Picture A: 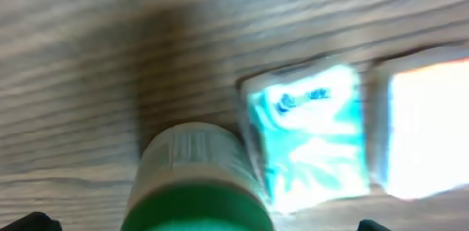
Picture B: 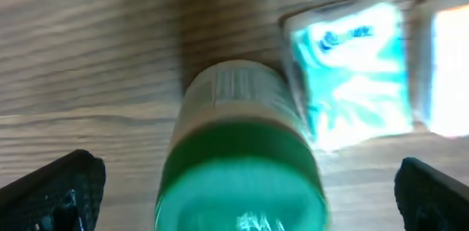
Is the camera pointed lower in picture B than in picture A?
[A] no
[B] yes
B
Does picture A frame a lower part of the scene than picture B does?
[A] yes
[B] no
B
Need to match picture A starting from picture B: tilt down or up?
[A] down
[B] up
B
